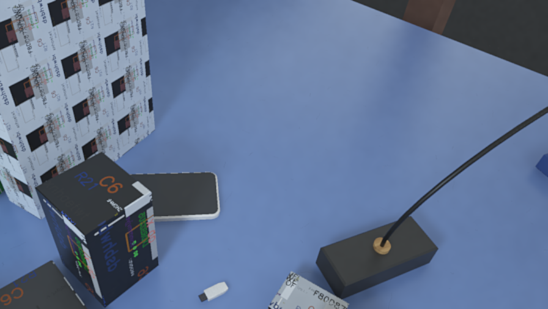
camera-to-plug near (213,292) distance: 17.8 inches
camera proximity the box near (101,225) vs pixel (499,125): the box near (101,225)
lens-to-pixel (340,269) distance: 18.0 inches
